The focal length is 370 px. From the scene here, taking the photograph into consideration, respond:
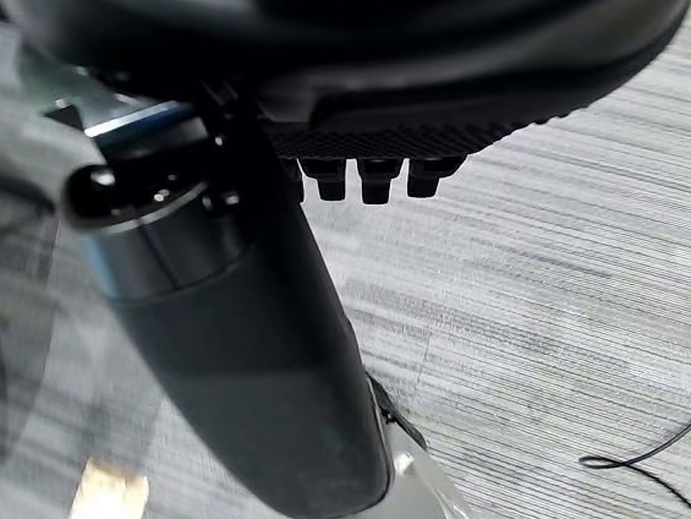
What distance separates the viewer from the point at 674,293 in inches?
22.40

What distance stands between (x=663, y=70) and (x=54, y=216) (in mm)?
1235

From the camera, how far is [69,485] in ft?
2.094

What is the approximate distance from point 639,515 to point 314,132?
0.732 meters

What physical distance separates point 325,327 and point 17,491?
35.73 inches

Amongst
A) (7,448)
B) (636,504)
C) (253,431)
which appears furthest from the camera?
(7,448)

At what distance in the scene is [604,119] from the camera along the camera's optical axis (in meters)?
0.663

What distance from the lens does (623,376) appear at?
0.550 metres

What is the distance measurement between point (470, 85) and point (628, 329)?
0.683 meters

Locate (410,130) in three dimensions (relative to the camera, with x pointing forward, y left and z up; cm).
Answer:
(6.9, -1.2, 2.4)

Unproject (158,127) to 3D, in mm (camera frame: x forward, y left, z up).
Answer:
(55, 27, 19)

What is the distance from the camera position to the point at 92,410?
66.8 cm

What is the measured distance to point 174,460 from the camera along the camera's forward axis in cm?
62.6

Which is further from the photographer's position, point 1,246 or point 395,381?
point 1,246

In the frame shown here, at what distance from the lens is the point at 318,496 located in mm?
93

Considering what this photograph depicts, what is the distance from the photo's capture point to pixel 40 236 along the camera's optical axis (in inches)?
30.98

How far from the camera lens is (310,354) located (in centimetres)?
7.5

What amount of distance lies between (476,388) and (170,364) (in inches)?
23.65

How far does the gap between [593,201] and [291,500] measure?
718 mm

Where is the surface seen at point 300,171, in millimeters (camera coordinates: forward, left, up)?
(137, 17, 32)

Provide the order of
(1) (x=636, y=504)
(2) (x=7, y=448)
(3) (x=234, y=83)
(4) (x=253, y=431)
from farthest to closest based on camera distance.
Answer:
(2) (x=7, y=448) > (1) (x=636, y=504) > (4) (x=253, y=431) > (3) (x=234, y=83)

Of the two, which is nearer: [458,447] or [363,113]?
[363,113]

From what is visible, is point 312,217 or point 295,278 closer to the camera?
point 295,278
